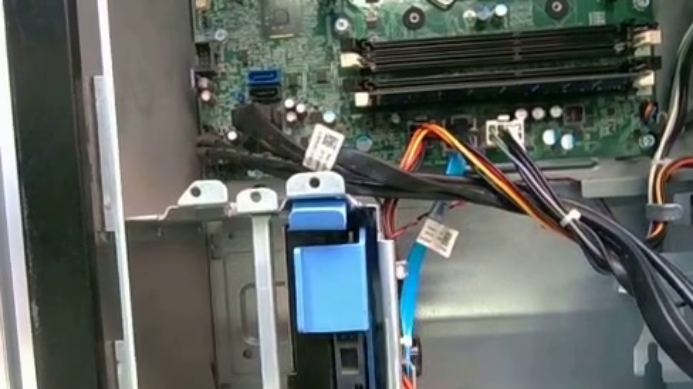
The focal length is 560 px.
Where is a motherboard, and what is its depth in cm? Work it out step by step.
Pixel: (368, 19)
Opposite edges: (193, 31), (658, 31)
Apparent size = 658 − 193 = 465 px
Real size ≈ 24.4 cm
Distance = focal length × real size / apparent size = 560 × 24.4 / 465 = 29.4 cm
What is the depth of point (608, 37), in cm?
29.0
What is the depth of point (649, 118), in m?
0.295
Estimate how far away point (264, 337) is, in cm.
17.7
